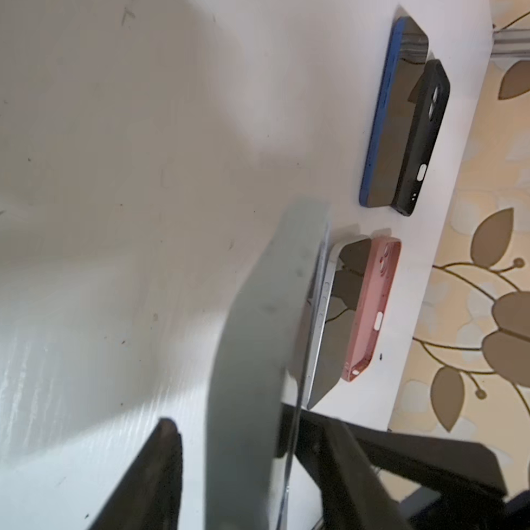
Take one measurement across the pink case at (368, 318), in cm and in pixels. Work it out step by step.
Actual size ~ 15.7 cm
Edges: (355, 377), (388, 236)
Size in pixels = sqrt((388 - 355)**2 + (377 - 236)**2) = 145 px
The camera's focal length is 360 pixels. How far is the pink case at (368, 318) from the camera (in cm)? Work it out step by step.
Depth = focal length * actual size / size in pixels = 360 * 15.7 / 145 = 39.0 cm
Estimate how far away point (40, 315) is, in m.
0.126
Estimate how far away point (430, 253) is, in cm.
62.2
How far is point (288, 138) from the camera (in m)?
0.216
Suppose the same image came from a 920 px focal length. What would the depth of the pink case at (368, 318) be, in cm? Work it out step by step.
Depth = focal length * actual size / size in pixels = 920 * 15.7 / 145 = 99.6 cm
